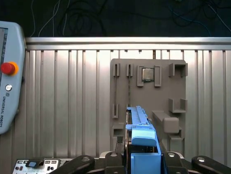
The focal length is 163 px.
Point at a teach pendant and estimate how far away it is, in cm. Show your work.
Location: (5, 94)
Opposite edges: (11, 22), (11, 123)
Apparent size = 123 − 22 = 101 px
Physical size ≈ 26.6 cm
Depth = focal length × physical size ÷ apparent size = 163 × 26.6 ÷ 101 = 42.9 cm
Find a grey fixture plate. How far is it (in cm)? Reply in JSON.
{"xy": [120, 86], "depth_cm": 44.6}
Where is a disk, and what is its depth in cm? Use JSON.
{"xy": [141, 135], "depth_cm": 11.8}
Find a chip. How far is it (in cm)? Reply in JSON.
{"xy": [147, 74], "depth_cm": 43.9}
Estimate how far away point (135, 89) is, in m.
0.446
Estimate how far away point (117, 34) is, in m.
1.278
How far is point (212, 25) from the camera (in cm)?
128.1
